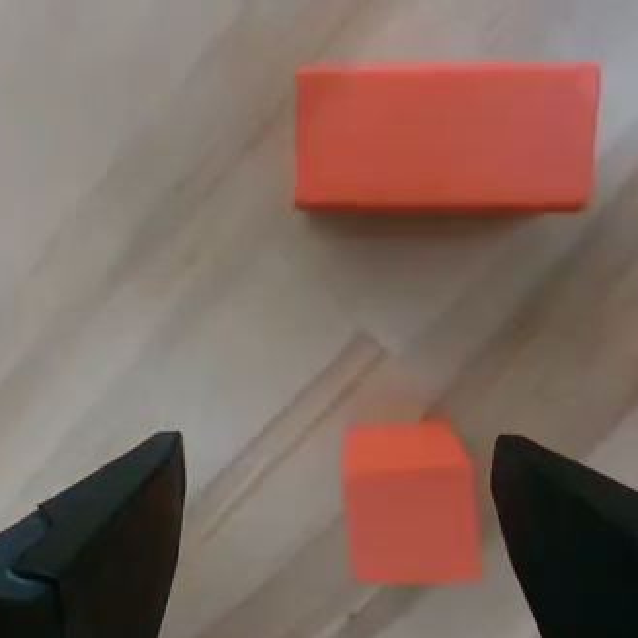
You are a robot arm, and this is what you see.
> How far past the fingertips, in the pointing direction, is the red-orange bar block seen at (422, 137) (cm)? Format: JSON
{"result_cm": 3}
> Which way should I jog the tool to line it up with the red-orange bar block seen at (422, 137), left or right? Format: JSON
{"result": "right"}
